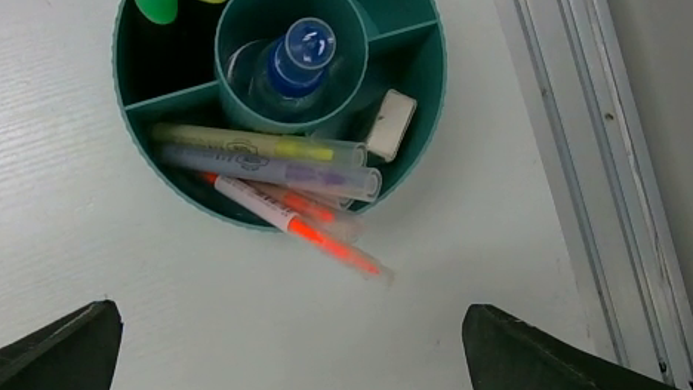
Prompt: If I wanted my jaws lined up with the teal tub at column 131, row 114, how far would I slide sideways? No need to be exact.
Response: Left 68 mm.

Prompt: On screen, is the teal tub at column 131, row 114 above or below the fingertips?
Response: Above.

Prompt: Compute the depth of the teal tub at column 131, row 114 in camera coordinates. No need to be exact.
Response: 249 mm.

